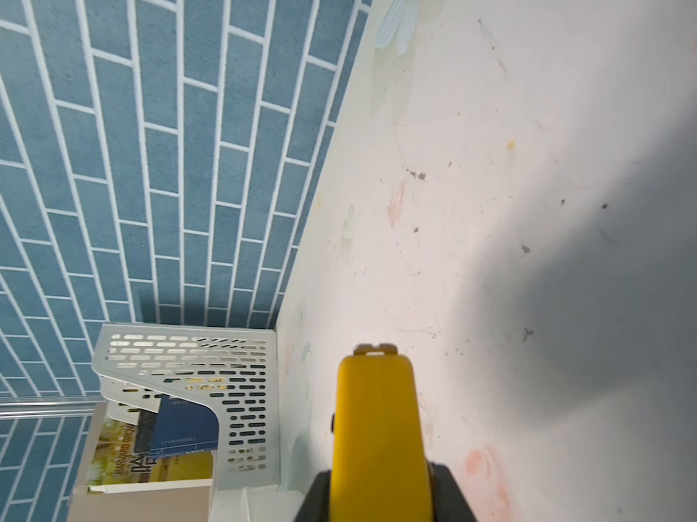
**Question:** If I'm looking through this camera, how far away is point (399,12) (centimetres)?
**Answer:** 29.4 cm

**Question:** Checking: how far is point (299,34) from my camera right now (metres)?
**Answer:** 0.402 m

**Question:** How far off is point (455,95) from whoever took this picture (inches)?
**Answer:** 7.9 in

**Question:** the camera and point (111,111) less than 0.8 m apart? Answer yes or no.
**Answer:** yes

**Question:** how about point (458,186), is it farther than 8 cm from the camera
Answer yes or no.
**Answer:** yes

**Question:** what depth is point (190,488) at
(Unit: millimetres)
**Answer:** 649 mm

